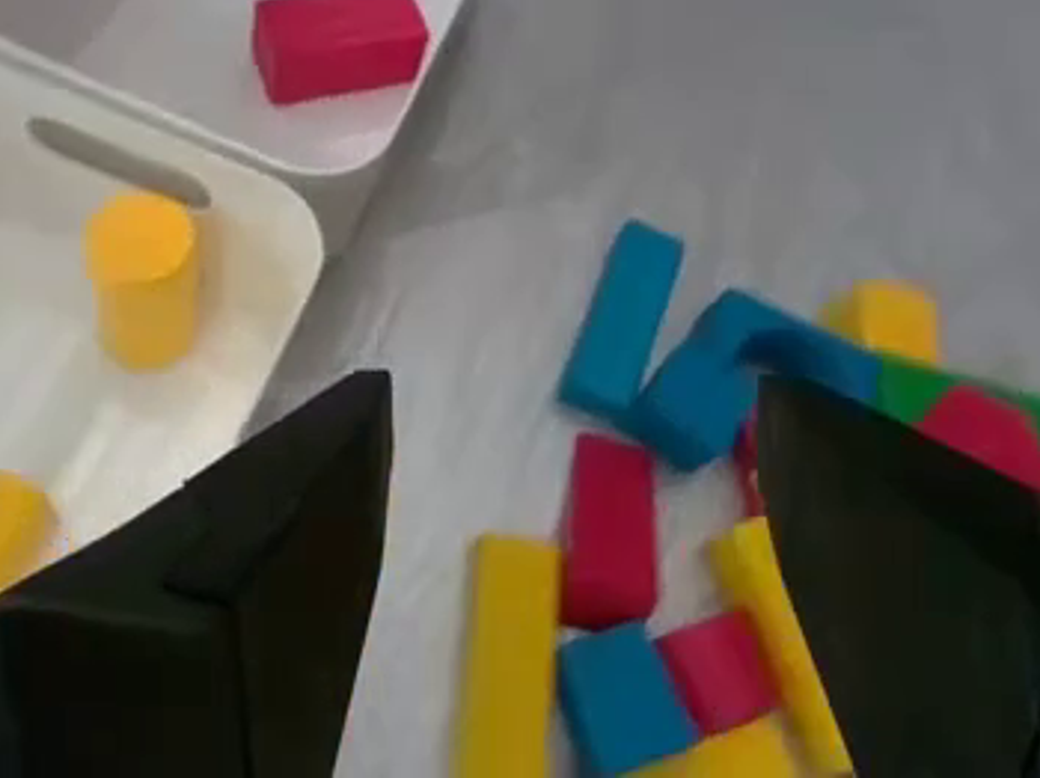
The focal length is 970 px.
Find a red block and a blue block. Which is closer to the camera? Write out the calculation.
Red block: pixel (340, 37), depth ≈ 35.6 cm
Blue block: pixel (631, 723), depth ≈ 27.5 cm
Comparison: 27.5 < 35.6
Closer: blue block
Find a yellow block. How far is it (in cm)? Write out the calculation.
Pixel: (518, 565)
Endpoints: (467, 655), (553, 660)
Apparent size = √((553 − 467)² + (660 − 655)²) = 86 px
Actual size ≈ 2.6 cm
Depth = focal length × actual size ÷ apparent size = 970 × 2.6 ÷ 86 = 29.3 cm
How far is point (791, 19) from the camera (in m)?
0.467
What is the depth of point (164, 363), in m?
0.311
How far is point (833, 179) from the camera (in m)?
0.422
